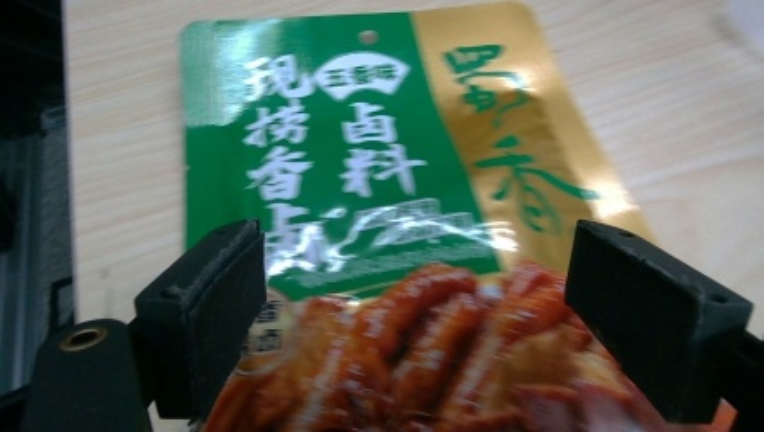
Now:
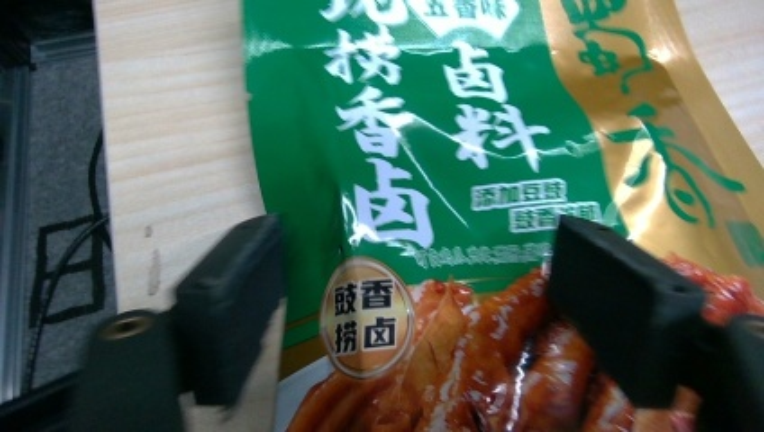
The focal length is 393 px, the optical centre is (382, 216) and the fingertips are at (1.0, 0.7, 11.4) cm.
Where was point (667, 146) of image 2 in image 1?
[524, 171]
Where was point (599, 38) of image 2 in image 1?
[478, 82]
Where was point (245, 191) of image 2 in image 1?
[182, 235]
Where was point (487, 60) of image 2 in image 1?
[382, 112]
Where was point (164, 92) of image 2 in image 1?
[123, 159]
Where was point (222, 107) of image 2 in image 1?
[168, 167]
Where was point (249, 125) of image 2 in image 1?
[184, 181]
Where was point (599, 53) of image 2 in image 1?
[478, 93]
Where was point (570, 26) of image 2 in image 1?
[453, 76]
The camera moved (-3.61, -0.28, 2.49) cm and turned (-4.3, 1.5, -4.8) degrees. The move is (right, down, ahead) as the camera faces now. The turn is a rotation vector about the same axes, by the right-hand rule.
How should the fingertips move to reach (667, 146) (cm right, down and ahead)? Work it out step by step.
Match in image 1: (524, 171)
Lens distortion: small
Without the rotation = (524, 171) rotated by (4.3, -1.5, 4.8) degrees = (518, 153)
Parallax in x = 518 − 667 = -149 px
Pixels from centre = 518 − 382 = 136 px
Depth = (focal length × move right − pixels from centre × move ahead) ÷ parallax = (393 × (-3.61) − 136 × 2.49) ÷ (-149) = (-1418.73 − 338.64) ÷ (-149) = -1757.37 ÷ (-149) = 11.8 cm
Right of the camera = (x − centre x) × depth ÷ focal length = (667 − 382) × 11.8 ÷ 393 = 8.6 cm
Down from the camera = (y − centre y) × depth ÷ focal length = (146 − 216) × 11.8 ÷ 393 = -2.1 cm
From the fingertips = (right, down, depth) − fingertips = (8.6, -2.1, 11.8) − (1.0, 0.7, 11.4) = (7.6, -2.8, 0.4) cm
Is that point where the fingertips would close? no
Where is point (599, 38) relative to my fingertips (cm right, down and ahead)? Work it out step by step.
Match in image 1: (478, 82)
Lens distortion: small
Without the rotation = (478, 82) rotated by (4.3, -1.5, 4.8) degrees = (482, 58)
Parallax in x = 482 − 599 = -117 px
Pixels from centre = 482 − 382 = 100 px
Depth = (focal length × move right − pixels from centre × move ahead) ÷ parallax = (393 × (-3.61) − 100 × 2.49) ÷ (-117) = (-1418.73 − 249) ÷ (-117) = -1667.73 ÷ (-117) = 14.3 cm
Right of the camera ≈ 8.0 cm
Down from the camera ≈ -6.6 cm
From the fingertips = (right, down, depth) − fingertips = (8.0, -6.6, 14.3) − (1.0, 0.7, 11.4) = (7.0, -7.3, 2.9) cm
Is that point where the fingertips would close? no
